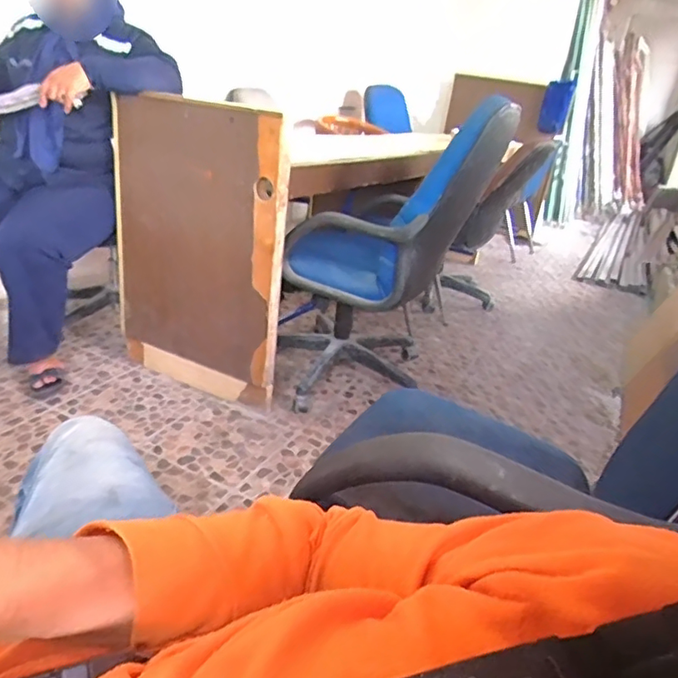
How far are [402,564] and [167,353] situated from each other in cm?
168.2

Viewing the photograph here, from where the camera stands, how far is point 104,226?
170.9 cm

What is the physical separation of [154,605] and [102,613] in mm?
24

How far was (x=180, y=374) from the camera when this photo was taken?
6.131 ft

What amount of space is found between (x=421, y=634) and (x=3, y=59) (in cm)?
196.7

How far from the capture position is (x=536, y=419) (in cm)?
187.8

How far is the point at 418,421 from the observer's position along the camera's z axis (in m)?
0.988

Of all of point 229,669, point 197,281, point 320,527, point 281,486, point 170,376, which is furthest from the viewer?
point 170,376

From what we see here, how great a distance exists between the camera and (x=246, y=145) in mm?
1460

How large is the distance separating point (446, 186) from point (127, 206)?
0.969 m

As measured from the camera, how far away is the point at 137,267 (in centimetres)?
177.9

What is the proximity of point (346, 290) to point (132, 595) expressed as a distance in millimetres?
1449

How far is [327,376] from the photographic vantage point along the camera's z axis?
2016 mm

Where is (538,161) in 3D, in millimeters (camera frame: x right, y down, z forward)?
(791, -705, 2251)

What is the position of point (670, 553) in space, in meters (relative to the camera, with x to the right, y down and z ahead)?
(0.131, 0.085, 0.224)

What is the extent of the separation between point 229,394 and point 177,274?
40.9 cm

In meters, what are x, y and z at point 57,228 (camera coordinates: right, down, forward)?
(-0.786, -0.308, 1.587)

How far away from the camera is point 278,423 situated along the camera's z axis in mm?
1724

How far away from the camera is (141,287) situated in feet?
5.861

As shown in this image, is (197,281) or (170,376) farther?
(170,376)

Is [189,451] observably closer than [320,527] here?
No

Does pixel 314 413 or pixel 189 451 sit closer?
pixel 189 451

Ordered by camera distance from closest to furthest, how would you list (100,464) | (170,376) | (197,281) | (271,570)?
(271,570)
(100,464)
(197,281)
(170,376)
